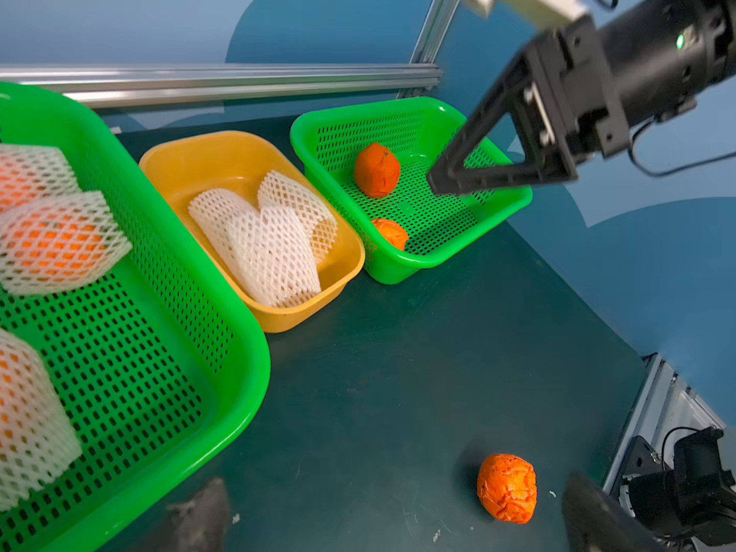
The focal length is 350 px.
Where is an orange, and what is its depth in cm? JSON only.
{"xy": [507, 479], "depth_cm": 34.6}
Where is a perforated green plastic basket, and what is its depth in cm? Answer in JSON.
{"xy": [414, 126], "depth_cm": 61.2}
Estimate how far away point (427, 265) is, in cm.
39.6
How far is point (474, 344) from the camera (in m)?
0.481
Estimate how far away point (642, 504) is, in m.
0.407
